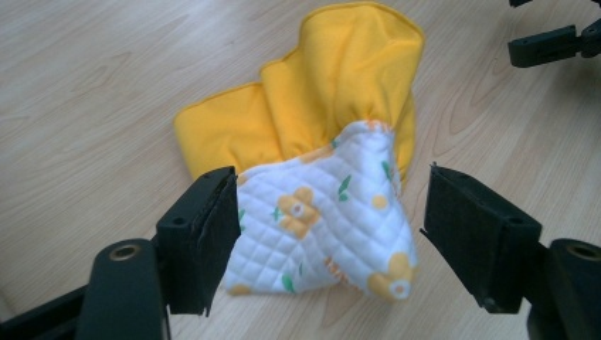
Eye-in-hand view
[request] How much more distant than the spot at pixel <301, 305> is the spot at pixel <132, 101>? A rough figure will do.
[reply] roughly 7 cm
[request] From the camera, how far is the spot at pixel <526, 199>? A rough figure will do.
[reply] roughly 23 cm
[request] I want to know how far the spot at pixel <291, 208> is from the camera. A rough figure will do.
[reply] roughly 19 cm
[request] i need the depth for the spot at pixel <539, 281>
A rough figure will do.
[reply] roughly 7 cm
